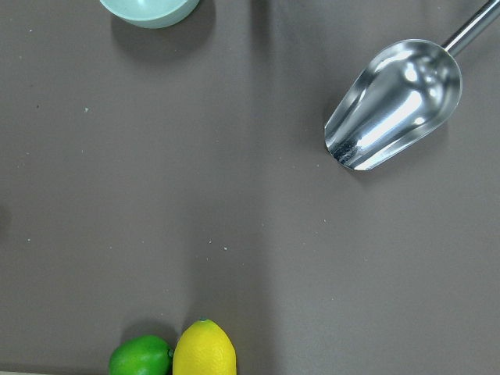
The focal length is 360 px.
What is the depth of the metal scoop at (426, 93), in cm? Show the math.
Physical size ~ 9.5 cm
Edges: (393, 45), (445, 120)
Apparent size = sqrt((445 - 393)**2 + (120 - 45)**2) = 91 px
Depth = focal length * physical size / apparent size = 360 * 9.5 / 91 = 37.6 cm
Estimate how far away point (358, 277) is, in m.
0.40
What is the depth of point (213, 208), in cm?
42.7
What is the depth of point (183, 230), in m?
0.43
